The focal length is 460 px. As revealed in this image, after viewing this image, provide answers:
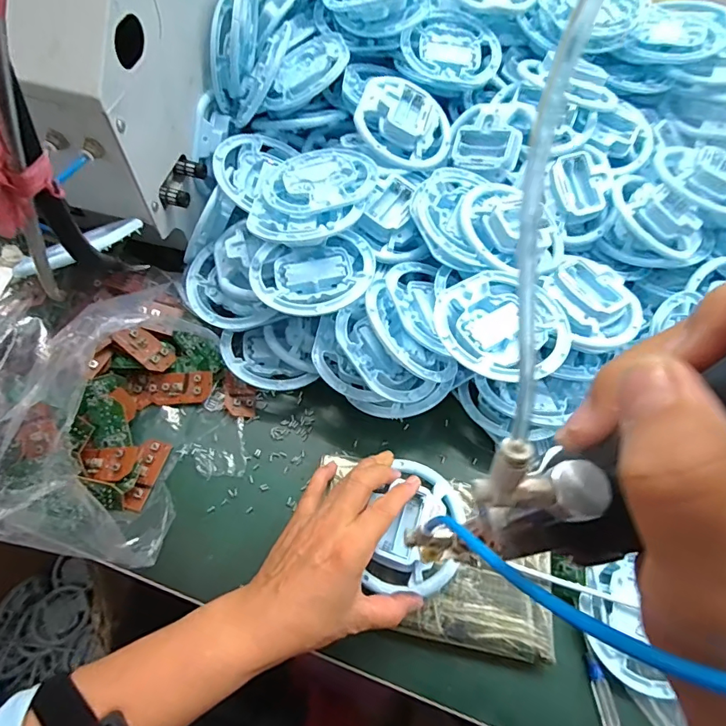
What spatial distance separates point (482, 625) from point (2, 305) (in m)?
0.452

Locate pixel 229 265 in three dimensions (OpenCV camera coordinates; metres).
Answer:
(-0.126, -0.092, 0.429)

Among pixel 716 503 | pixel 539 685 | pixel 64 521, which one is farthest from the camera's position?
pixel 539 685

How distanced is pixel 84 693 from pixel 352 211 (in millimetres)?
380

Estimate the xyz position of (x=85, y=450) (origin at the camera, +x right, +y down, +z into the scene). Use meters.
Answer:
(-0.239, 0.075, 0.392)

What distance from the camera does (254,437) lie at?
0.425m

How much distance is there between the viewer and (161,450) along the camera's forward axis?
0.412m

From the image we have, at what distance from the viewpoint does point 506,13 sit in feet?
1.620

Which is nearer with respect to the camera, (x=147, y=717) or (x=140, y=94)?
(x=147, y=717)

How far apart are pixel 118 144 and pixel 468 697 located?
19.73 inches

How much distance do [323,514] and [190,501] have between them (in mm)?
137

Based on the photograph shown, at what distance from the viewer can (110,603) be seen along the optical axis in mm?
491

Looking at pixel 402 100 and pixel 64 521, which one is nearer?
pixel 64 521

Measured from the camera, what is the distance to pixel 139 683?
0.268 m

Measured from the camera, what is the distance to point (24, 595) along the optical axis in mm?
928

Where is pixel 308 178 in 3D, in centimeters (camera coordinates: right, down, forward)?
(-5.2, -17.4, 42.9)

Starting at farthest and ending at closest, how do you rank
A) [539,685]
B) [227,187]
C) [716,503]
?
[227,187]
[539,685]
[716,503]

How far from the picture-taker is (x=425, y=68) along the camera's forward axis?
0.470 m

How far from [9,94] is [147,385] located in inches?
10.96

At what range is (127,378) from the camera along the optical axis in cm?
43.4

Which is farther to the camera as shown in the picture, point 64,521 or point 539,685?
point 539,685

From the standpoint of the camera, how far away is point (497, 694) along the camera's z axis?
1.151ft

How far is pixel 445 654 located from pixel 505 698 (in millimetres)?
53
